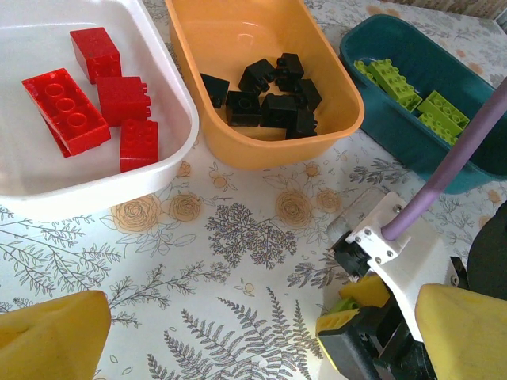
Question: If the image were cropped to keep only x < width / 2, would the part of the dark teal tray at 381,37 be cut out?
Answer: yes

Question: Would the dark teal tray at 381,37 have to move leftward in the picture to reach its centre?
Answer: yes

